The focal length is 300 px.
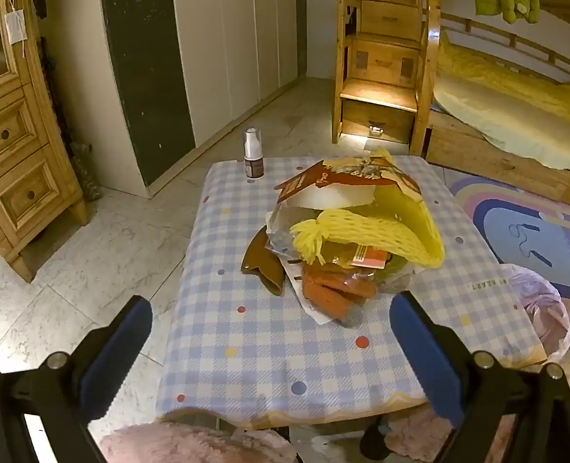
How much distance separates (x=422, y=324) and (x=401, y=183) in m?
0.23

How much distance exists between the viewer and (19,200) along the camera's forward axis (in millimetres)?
737

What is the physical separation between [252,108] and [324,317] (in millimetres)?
1826

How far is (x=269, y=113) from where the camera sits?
6.352 ft

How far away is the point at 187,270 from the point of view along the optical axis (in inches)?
15.67

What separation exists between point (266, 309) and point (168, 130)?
3.713 feet

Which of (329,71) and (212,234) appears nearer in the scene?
(212,234)

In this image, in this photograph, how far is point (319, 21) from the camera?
2280mm

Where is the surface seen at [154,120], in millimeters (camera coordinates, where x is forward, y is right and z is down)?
(1100, -544, -465)

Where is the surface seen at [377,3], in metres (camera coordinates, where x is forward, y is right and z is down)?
(1.489, 0.645, -1.516)

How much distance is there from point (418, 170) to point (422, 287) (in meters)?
0.31

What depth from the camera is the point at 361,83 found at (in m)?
1.55

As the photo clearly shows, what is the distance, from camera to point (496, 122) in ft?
3.61

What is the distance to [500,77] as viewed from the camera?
164.9 centimetres

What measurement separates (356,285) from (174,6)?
4.257 feet

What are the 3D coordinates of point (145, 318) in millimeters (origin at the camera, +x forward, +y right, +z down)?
(100, -52, 33)

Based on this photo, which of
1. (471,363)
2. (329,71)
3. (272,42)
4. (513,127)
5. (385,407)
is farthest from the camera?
(329,71)

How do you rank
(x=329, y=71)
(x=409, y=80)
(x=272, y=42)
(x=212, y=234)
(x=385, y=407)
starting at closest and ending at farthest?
(x=385, y=407) → (x=212, y=234) → (x=409, y=80) → (x=272, y=42) → (x=329, y=71)

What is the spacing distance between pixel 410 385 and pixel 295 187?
0.26m

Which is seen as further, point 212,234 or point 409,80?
point 409,80

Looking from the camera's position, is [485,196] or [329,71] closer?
[485,196]

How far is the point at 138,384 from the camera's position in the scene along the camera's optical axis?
0.63 m

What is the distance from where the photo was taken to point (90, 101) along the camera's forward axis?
0.94 metres
